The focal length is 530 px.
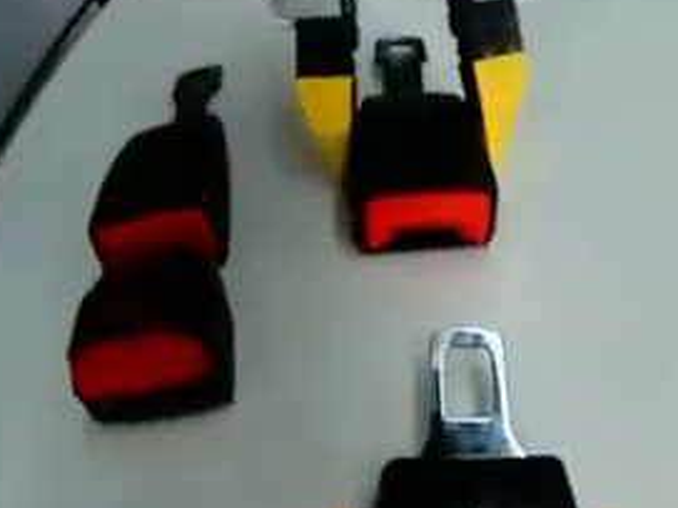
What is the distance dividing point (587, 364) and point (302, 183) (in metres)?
0.136

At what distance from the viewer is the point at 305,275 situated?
0.632 feet

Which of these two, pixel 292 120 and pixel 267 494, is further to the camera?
pixel 292 120

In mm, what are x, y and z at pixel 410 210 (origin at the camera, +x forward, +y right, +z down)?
(177, 24, -15)

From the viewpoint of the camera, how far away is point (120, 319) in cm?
14.7

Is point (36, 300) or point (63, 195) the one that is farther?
point (63, 195)

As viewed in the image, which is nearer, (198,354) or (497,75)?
(198,354)

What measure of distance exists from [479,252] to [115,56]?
0.303 m

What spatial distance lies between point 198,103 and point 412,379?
0.611 feet

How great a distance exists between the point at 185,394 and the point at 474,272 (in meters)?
0.107

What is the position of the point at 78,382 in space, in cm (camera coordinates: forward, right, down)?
(14.3, -8.1, 3.6)

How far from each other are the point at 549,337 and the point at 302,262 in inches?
3.64

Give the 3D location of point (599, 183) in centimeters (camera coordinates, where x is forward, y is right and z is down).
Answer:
(21.0, 11.3, -3.3)

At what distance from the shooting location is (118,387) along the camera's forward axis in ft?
0.472

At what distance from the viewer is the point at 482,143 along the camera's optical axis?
7.38 inches

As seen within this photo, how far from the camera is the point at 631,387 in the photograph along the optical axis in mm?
147

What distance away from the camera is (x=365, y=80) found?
0.276 meters

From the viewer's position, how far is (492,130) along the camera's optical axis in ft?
0.628

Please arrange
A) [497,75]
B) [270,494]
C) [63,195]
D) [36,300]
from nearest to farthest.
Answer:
[270,494] → [497,75] → [36,300] → [63,195]

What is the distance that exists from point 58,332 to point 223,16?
0.878 feet

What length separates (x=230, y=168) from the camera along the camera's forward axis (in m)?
0.237

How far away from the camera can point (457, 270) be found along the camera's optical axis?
18.7 cm

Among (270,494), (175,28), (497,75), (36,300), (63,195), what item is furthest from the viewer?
(175,28)
